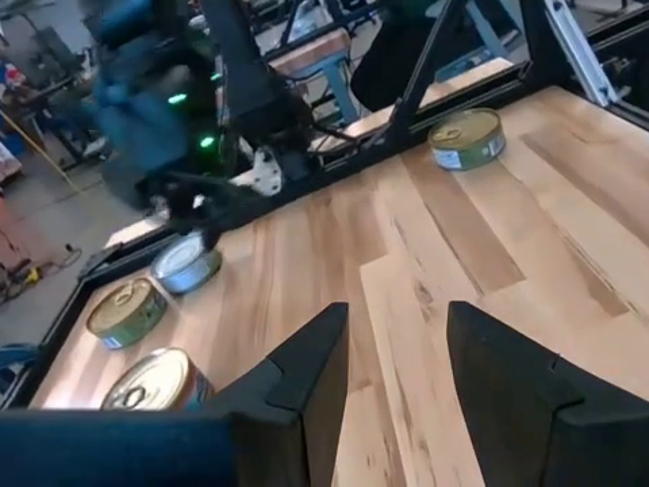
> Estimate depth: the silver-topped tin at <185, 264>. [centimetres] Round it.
approximately 55 centimetres
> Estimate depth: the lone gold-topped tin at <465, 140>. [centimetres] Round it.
approximately 48 centimetres
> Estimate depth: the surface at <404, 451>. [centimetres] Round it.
approximately 28 centimetres
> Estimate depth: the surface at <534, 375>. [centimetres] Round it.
approximately 7 centimetres
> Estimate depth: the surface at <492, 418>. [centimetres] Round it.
approximately 8 centimetres
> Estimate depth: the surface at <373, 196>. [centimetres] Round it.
approximately 54 centimetres
